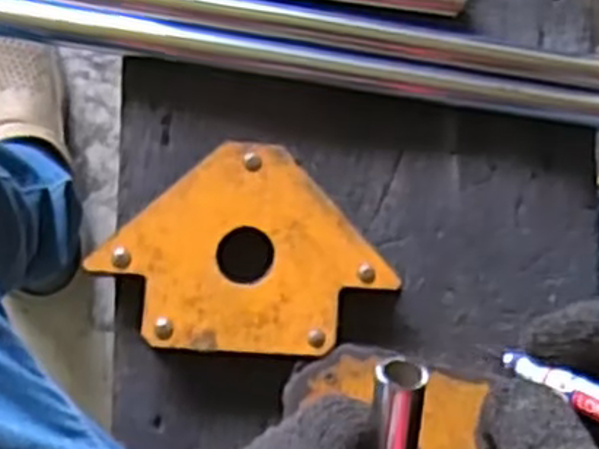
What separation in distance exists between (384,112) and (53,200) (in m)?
0.314

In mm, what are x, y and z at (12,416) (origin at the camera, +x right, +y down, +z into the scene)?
(-111, 74, 378)

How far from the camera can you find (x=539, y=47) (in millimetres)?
501

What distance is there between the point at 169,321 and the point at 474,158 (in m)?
0.176

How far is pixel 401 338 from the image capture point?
1.586 ft

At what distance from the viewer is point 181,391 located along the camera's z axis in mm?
476

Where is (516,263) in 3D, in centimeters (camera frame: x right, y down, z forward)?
(11.3, 2.0, 49.2)

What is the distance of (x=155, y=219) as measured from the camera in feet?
1.514

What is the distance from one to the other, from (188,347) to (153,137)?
109 mm

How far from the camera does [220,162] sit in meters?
0.472

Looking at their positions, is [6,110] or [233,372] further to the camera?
[6,110]

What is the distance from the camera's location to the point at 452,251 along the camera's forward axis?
19.27 inches

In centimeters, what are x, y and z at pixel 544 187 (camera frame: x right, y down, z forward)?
(12.8, -2.0, 49.3)

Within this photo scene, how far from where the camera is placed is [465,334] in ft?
1.577

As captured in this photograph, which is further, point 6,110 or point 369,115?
point 6,110

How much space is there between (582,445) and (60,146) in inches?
23.87

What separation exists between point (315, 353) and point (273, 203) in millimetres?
76

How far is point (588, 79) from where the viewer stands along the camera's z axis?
0.497 metres

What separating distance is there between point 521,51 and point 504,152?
2.17 inches

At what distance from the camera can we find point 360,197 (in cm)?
49.2
